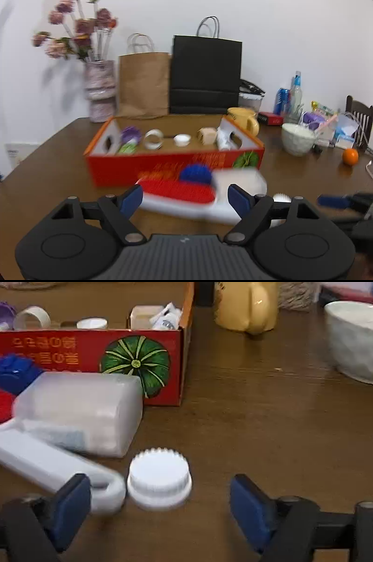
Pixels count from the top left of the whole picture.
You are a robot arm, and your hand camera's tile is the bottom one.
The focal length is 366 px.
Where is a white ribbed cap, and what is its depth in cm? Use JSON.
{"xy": [159, 479], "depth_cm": 21.6}
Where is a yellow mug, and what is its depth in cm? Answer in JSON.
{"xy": [246, 299], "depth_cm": 46.7}
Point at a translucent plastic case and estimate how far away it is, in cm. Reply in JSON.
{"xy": [81, 412], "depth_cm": 24.8}
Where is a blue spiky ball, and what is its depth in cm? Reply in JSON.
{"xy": [15, 372], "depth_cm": 28.5}
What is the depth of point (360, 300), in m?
0.561
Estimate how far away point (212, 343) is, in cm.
45.8
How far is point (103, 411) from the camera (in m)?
0.247
